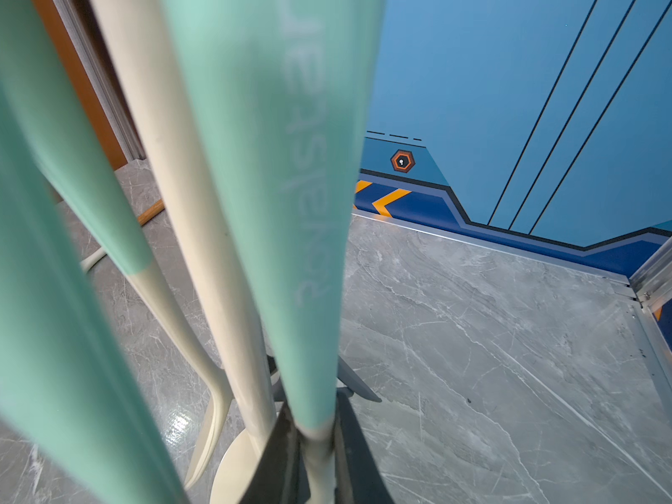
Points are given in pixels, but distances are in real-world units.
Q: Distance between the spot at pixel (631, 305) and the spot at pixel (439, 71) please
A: Around 47 cm
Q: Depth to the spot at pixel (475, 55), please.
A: Around 43 cm
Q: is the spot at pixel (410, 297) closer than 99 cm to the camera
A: Yes
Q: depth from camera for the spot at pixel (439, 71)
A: Around 46 cm
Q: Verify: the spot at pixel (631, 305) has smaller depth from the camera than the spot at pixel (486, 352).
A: No
